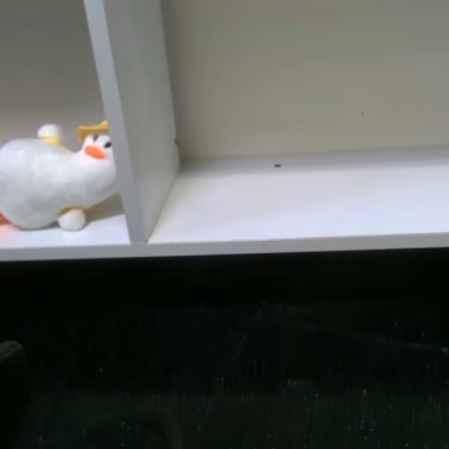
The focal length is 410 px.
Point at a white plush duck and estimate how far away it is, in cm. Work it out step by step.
Pixel: (53, 181)
Edge pixels: (24, 139), (28, 228)
Size in the image = sqrt((28 - 24)**2 + (228 - 139)**2) = 89 px
Real size ~ 7.5 cm
Distance from the camera = focal length * real size / size in the image = 410 * 7.5 / 89 = 34.6 cm
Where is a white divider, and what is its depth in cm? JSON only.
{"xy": [124, 20], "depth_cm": 28.4}
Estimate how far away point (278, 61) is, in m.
0.437
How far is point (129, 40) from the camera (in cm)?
29.6
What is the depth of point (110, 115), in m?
0.273
